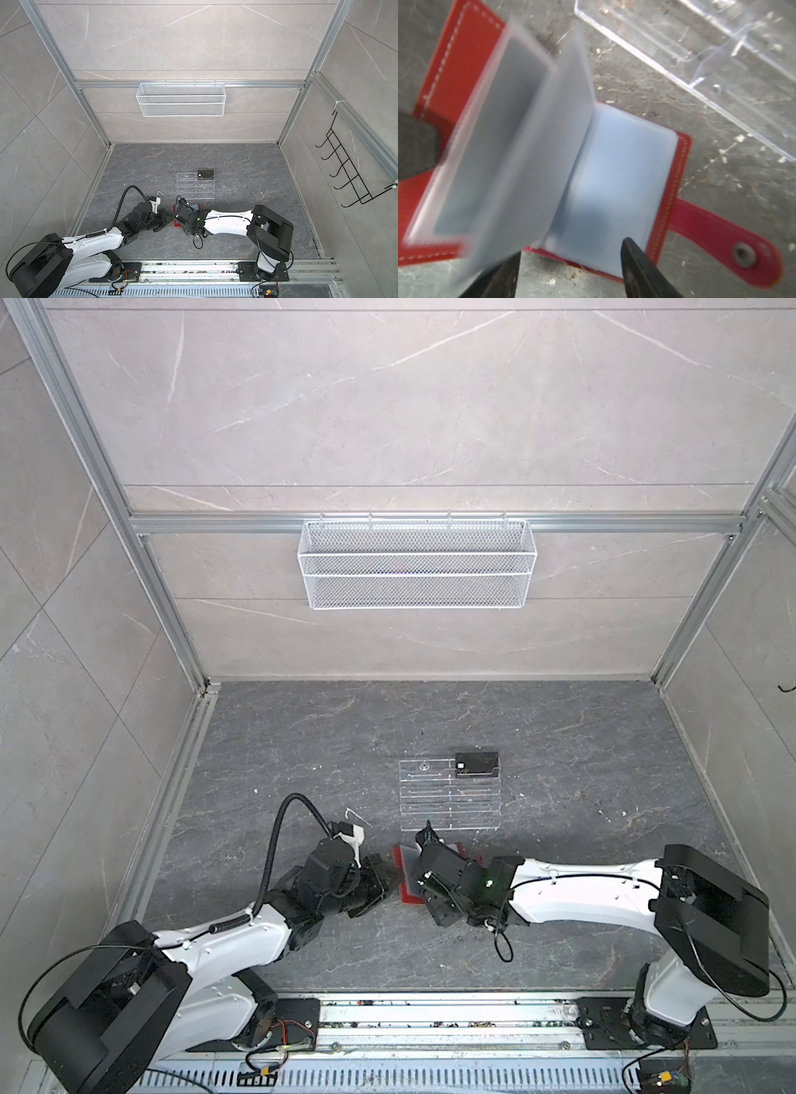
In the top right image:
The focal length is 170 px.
depth at the holder at column 447, row 85: 6.5cm
L/R of the holder at column 447, row 85 w.r.t. gripper: Left
Cam view up-or-down from the gripper axis for the holder at column 447, row 85: Up
